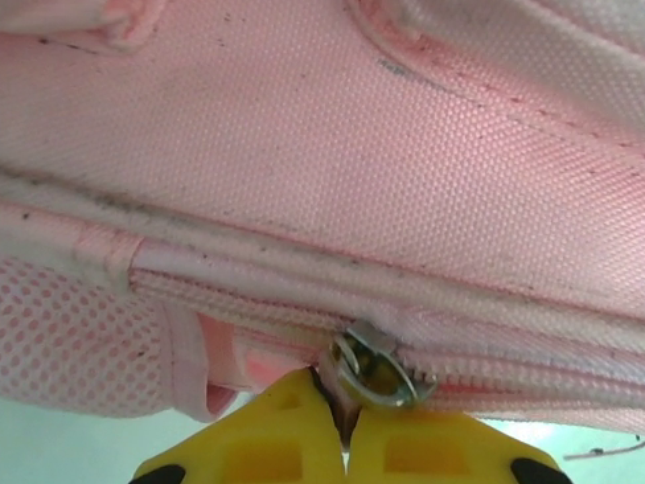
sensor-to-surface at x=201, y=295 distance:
7.8 cm
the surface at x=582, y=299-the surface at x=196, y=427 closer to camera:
the surface at x=582, y=299
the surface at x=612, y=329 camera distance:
7.4 cm
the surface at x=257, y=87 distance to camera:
7.4 cm
